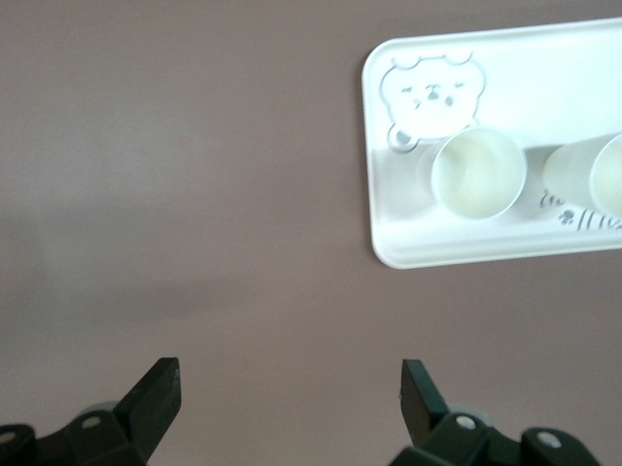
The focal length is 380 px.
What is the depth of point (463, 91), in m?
0.365
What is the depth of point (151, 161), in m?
0.377
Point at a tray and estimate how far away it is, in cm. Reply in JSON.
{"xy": [543, 87], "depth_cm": 36.5}
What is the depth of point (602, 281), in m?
0.407
